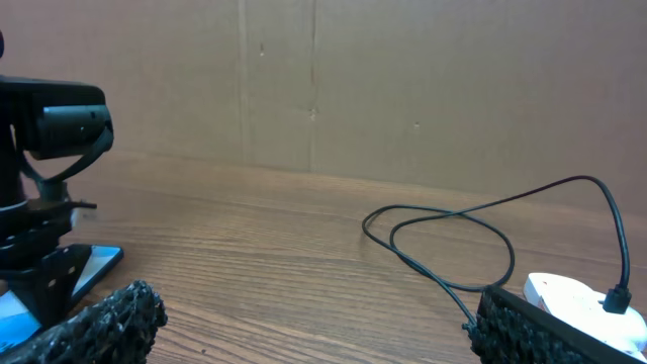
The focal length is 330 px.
| the connector lateral side relative to the gripper | Right |
| fingertip advance needed to reach the connector | 14.0 centimetres |
